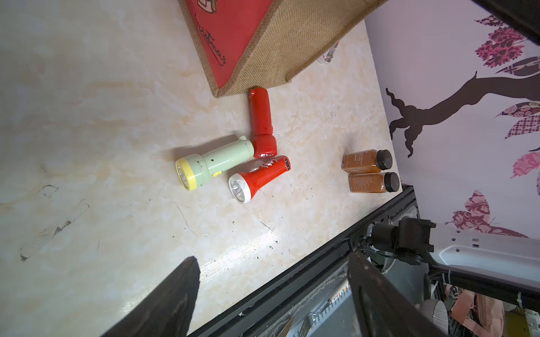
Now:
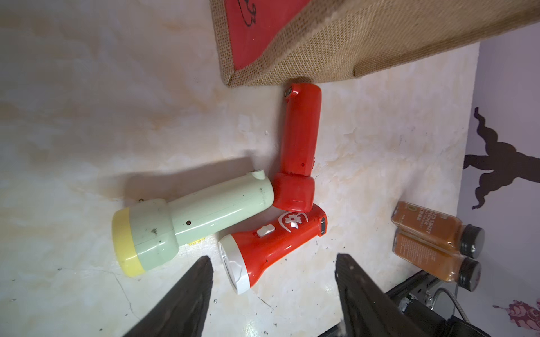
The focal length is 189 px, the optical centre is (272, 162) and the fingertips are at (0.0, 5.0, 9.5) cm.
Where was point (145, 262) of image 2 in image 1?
[197, 181]
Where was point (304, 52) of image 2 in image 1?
[252, 72]
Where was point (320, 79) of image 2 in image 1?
[266, 86]
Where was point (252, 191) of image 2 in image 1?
[241, 145]
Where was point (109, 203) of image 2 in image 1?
[168, 164]
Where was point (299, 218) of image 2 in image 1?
[272, 161]
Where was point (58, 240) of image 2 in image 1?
[147, 184]
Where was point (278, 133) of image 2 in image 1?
[249, 119]
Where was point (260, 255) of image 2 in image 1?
[253, 178]
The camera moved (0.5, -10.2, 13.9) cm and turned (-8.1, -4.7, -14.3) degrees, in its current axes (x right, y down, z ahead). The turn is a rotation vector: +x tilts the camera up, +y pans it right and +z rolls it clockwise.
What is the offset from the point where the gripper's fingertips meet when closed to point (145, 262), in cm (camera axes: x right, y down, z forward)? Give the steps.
Match in image 1: (197, 181)
Lens distortion: small
Corrected for the turn = (197, 181) rotated by (8.1, 4.7, 14.3) degrees = (215, 138)
Parallax in y = 138 - 262 = -124 px
Pixels from centre = 138 - 162 = -24 px
Depth = (focal length * move down - pixels from centre * move ahead) / parallax = (189 * (-10.2) - (-24) * 13.9) / (-124) = (-1927.8 - (-333.6)) / (-124) = -1594.2 / (-124) = 12.9 cm
Right of the camera ≈ -8.7 cm
Down from the camera ≈ 6.5 cm
From the fingertips = (right, down, depth) - fingertips = (-8.7, 6.5, 12.9) - (0.0, 5.0, 9.5) = (-8.7, 1.5, 3.4) cm
Is that point where the fingertips would close? no
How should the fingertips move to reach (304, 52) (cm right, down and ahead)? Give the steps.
Match in image 1: (252, 72)
Lens distortion: small, but non-square pixels can throw off triangulation
Depth ≈ 17.1 cm
Right of the camera ≈ 2.9 cm
Down from the camera ≈ -9.3 cm
From the fingertips = (right, down, depth) - fingertips = (2.9, -9.3, 17.1) - (0.0, 5.0, 9.5) = (2.9, -14.3, 7.6) cm
Is that point where the fingertips would close? no
